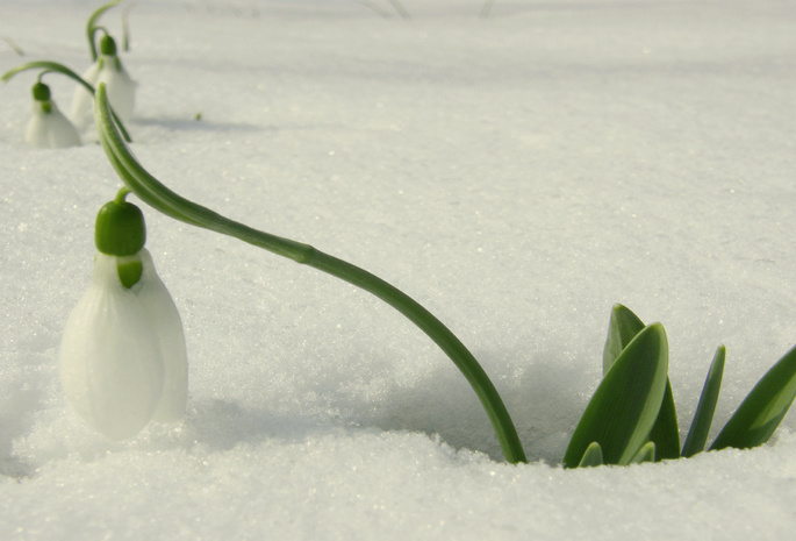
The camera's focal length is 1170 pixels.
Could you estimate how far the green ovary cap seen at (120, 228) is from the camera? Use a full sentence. The green ovary cap seen at (120, 228) is at a depth of 115 millimetres.
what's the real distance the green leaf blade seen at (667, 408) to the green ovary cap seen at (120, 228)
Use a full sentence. The distance of the green leaf blade seen at (667, 408) from the green ovary cap seen at (120, 228) is about 65 millimetres.
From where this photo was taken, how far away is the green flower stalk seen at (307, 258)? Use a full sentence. The distance from the camera to the green flower stalk seen at (307, 258) comes out to 116 millimetres.
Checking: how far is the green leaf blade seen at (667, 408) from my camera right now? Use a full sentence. Relative to the camera, the green leaf blade seen at (667, 408) sits at a depth of 135 millimetres.
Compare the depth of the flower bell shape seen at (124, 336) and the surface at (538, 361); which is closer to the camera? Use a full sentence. Between the surface at (538, 361) and the flower bell shape seen at (124, 336), the nearer to the camera turns out to be the flower bell shape seen at (124, 336).
